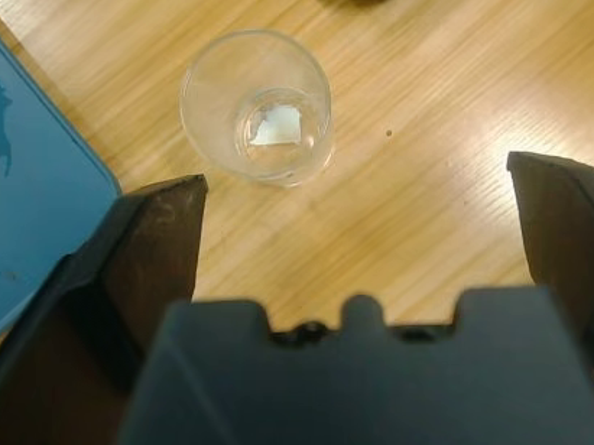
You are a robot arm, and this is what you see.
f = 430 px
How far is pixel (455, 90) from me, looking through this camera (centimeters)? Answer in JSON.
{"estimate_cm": 26.7}
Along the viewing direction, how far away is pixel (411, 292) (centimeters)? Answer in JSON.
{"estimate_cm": 27.2}
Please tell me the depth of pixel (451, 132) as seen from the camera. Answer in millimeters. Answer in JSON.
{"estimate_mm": 268}
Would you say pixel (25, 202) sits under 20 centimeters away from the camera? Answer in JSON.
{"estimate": false}
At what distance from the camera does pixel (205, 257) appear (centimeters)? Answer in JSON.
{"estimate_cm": 29.2}
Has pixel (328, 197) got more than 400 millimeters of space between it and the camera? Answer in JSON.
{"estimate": false}
